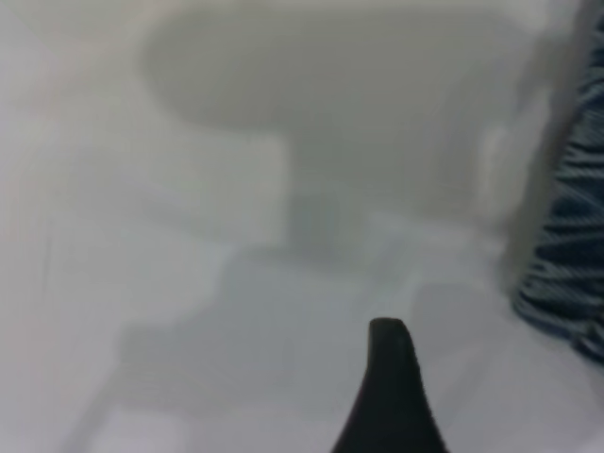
Give the 3D distance separating the waistband at (566, 255) and point (104, 209). In centimetres, please.

11.0 centimeters

Would the waistband at (566, 255) be more than 32 centimeters from the camera in this shot? (yes/no)

No

Quick one: depth of point (232, 313), in centimetres?

14.9 centimeters

How far away does point (109, 355) sit from the point where this was shot, in centimetres?

15.0 centimeters

What is the true 3D distance from point (476, 339) to point (135, 393), in centimetres?

9.0 centimeters

Point (478, 276) — depth, in centimetres?

14.9 centimeters

How far do you reckon point (478, 276) is from point (232, 313), in centimetres?

6.4 centimeters

